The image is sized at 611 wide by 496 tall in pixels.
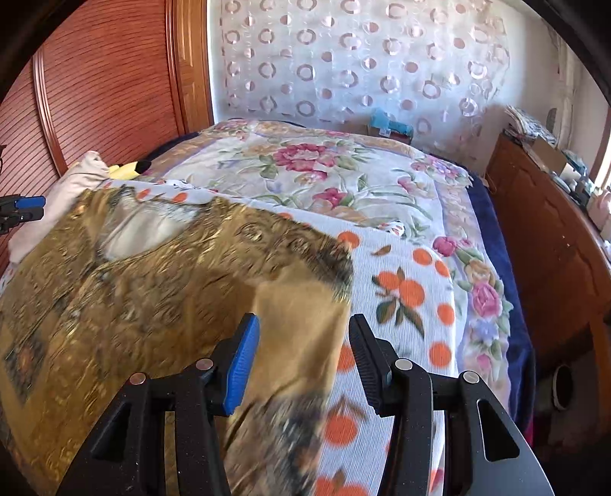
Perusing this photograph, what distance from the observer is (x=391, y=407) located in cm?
6.2

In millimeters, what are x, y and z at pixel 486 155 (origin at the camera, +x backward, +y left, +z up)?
(-1227, -1350, 768)

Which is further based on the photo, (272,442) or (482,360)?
(482,360)

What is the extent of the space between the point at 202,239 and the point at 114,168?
32.67 inches

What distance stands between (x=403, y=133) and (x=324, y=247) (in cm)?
156.2

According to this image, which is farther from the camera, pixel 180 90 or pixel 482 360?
pixel 180 90

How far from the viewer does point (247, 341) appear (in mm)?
94

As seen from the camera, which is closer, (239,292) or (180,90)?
(239,292)

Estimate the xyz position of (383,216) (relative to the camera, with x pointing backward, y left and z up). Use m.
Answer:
(-0.632, -0.222, 0.119)

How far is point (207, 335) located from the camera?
14.0cm

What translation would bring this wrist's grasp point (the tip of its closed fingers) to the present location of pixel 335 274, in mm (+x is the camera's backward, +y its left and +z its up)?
(-41, -21, 25)

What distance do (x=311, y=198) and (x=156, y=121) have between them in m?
0.861

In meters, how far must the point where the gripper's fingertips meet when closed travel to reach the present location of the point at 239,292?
0.057

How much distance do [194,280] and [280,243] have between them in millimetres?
77

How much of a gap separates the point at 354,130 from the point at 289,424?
1.835 m

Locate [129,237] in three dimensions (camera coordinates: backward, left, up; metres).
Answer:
(-0.191, 0.178, 0.022)

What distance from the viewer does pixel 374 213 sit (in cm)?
64.1

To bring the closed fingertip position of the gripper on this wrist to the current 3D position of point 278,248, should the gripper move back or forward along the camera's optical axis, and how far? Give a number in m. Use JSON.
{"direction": "forward", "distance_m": 0.062}

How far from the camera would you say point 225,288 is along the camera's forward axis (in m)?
0.164

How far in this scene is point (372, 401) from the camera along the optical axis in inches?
2.79

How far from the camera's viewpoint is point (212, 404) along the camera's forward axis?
0.198 feet

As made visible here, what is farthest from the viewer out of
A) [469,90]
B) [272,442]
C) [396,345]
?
[469,90]

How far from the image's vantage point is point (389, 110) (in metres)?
1.353

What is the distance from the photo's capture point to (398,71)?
1122 mm

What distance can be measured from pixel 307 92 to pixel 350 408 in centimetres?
187.2

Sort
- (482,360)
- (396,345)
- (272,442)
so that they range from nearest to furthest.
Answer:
1. (272,442)
2. (396,345)
3. (482,360)

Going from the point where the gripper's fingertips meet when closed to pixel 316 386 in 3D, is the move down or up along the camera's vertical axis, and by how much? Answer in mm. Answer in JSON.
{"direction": "down", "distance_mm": 37}
